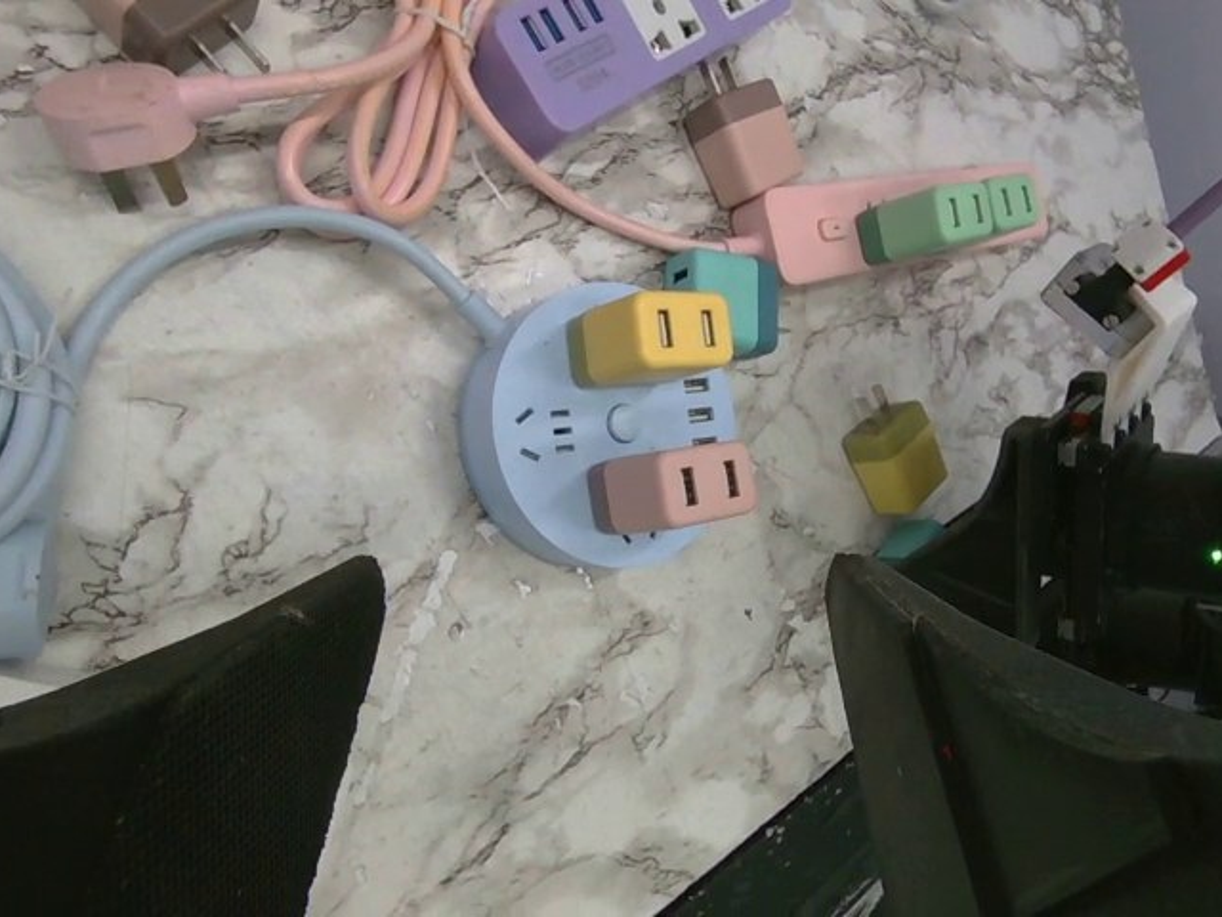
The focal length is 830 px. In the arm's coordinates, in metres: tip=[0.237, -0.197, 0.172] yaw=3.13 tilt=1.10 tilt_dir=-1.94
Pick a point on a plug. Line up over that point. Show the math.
Plug: at (741, 132)
Where the gripper would land: (354, 567)
Offset right in the image ≈ 0.149 m
Offset up in the image ≈ 0.186 m
Image right, in the arm's axes = (cos(yaw), sin(yaw)) = (cos(3.13), sin(3.13)) = (-1.000, 0.012)
Image up, in the arm's axes = (-sin(yaw), cos(yaw)) = (-0.012, -1.000)
Move = offset right × image right + offset up × image up = 0.149 × (-1.000, 0.012) + 0.186 × (-0.012, -1.000) = (-0.151, -0.184) m
New position = tip + move = (0.237, -0.197) + (-0.151, -0.184) = (0.086, -0.381) m
Length of the move = √((-0.151)² + (-0.184)²) = 0.238 m
Lined up to begin with (within 0.02 m)? 0.238 ≥ 0.02, so no
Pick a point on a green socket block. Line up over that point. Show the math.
Green socket block: at (932, 220)
Where the gripper would land: (354, 567)
Offset right in the image ≈ 0.219 m
Offset up in the image ≈ 0.148 m
Image right, in the arm's axes = (cos(yaw), sin(yaw)) = (cos(3.13), sin(3.13)) = (-1.000, 0.012)
Image up, in the arm's axes = (-sin(yaw), cos(yaw)) = (-0.012, -1.000)
Move = offset right × image right + offset up × image up = 0.219 × (-1.000, 0.012) + 0.148 × (-0.012, -1.000) = (-0.221, -0.145) m
New position = tip + move = (0.237, -0.197) + (-0.221, -0.145) = (0.016, -0.342) m
Length of the move = √((-0.221)² + (-0.145)²) = 0.264 m
Lined up to begin with (within 0.02 m)? 0.264 ≥ 0.02, so no
